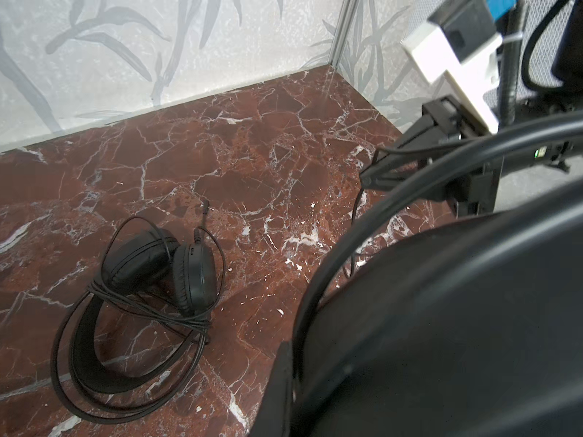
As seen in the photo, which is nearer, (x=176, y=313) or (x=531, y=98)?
(x=531, y=98)

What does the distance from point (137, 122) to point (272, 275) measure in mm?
451

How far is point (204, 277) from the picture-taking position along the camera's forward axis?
1.124 feet

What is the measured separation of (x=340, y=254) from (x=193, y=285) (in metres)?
0.308

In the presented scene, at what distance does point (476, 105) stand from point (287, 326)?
377 millimetres

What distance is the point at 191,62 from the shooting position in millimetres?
612

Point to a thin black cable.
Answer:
[355, 230]

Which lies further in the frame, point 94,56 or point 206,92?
point 206,92

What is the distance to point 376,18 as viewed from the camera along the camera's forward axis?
0.719 metres

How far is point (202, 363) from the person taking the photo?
37.5 cm

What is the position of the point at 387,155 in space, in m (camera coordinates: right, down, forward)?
(0.093, -0.057, 0.232)

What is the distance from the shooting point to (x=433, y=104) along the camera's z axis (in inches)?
9.08

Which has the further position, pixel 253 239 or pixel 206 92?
pixel 206 92

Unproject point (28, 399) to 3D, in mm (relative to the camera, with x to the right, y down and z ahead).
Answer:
(-334, 215, 328)

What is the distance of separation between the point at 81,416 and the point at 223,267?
0.235 metres

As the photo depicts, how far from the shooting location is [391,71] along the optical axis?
749 millimetres

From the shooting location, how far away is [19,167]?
18.73 inches

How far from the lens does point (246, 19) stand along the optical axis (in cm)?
61.9
